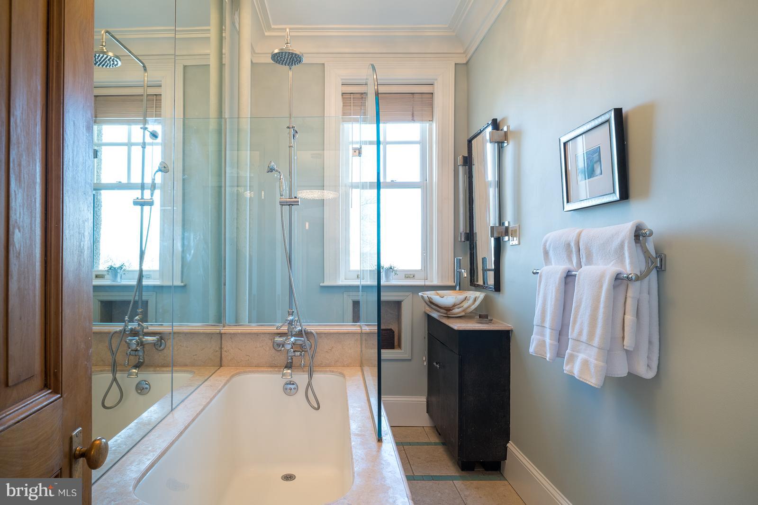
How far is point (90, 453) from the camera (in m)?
0.705
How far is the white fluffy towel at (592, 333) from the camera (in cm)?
124.0
